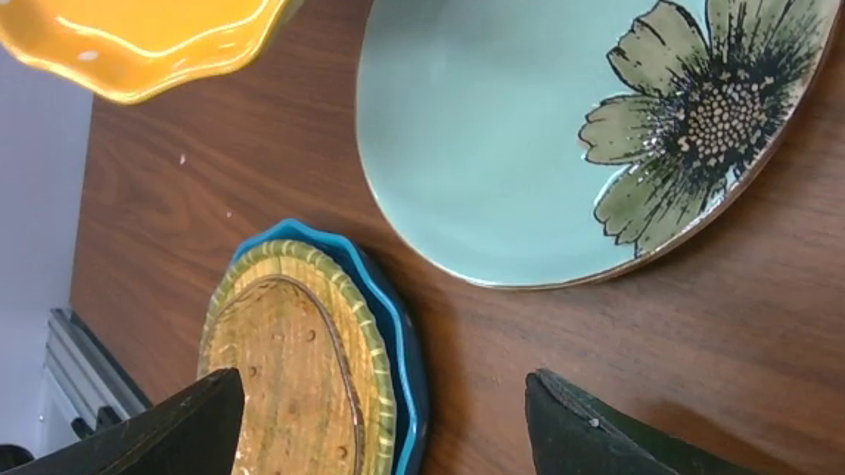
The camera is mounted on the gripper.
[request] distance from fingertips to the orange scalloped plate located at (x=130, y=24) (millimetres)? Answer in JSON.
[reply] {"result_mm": 160}
